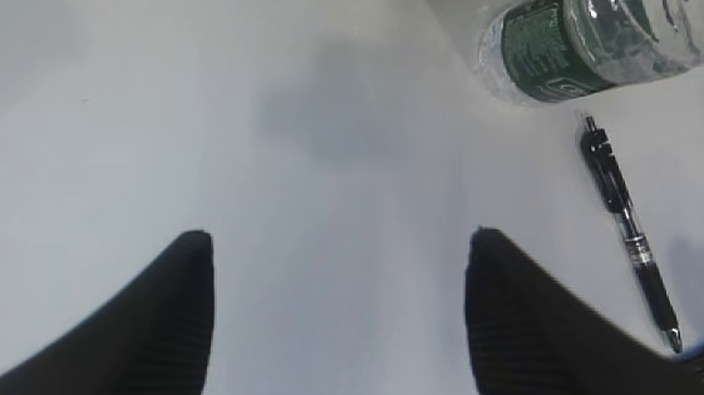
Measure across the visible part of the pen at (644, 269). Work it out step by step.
Actual span ≈ 14.6 cm
Edge pixels: (586, 122), (678, 353)
Apparent span = √((678 − 586)² + (353 − 122)²) = 249 px
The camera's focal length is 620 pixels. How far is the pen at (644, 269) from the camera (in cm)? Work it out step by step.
Depth = focal length × actual span ÷ apparent span = 620 × 14.6 ÷ 249 = 36.4 cm
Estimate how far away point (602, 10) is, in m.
0.27
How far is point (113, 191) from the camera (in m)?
0.29
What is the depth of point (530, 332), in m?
0.09
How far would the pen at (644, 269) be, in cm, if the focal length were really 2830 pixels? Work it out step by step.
Depth = focal length × actual span ÷ apparent span = 2830 × 14.6 ÷ 249 = 165.9 cm
